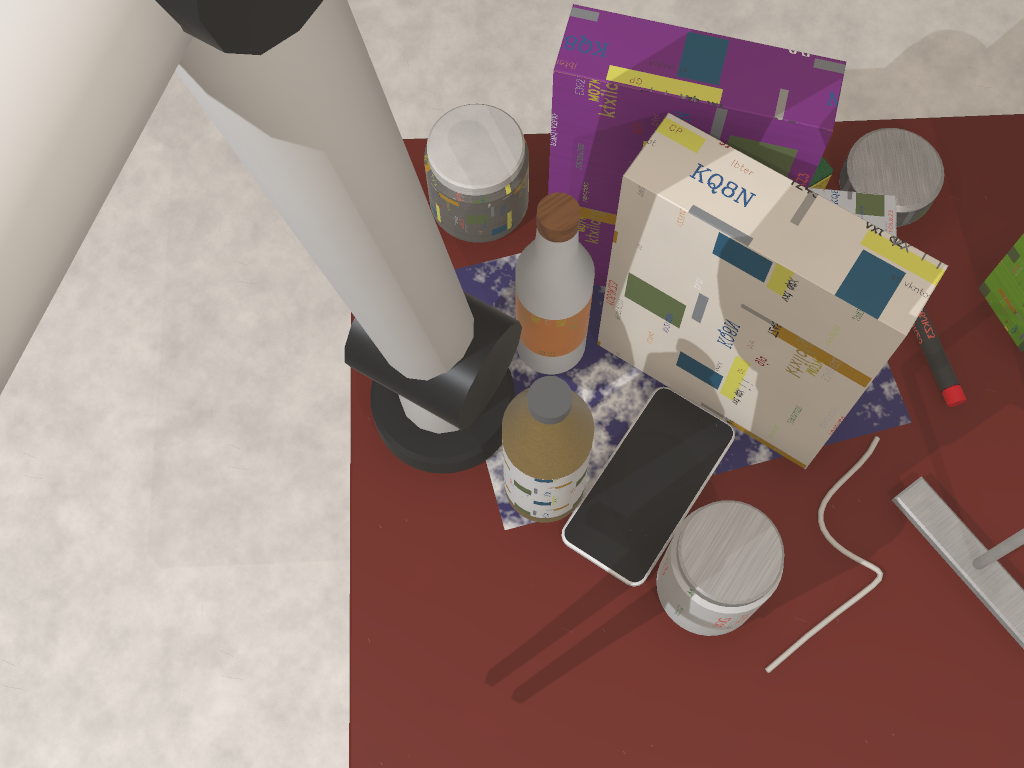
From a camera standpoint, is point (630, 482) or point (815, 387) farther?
point (630, 482)

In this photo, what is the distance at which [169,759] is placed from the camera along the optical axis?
165.2 centimetres

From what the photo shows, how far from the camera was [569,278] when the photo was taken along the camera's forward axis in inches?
35.09

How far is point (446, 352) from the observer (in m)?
0.817

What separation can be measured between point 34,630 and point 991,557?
1.316m

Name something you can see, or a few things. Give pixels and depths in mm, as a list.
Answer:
- bottle [554,289]: 897 mm

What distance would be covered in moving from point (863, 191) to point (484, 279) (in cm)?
33.9

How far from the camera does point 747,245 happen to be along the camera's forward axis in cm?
76.7

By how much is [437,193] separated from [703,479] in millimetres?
325

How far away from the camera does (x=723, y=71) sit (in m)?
0.792

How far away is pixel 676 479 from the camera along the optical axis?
999 millimetres

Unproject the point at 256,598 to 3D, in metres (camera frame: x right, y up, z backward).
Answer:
(-0.362, -0.304, -1.728)

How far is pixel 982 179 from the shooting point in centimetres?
110.5

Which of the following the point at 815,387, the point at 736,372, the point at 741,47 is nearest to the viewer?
the point at 741,47

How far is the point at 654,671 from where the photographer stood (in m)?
0.952

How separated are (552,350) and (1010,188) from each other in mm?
457

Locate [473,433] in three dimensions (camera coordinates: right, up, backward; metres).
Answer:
(-0.031, -0.040, -0.985)

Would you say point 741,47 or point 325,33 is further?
point 741,47
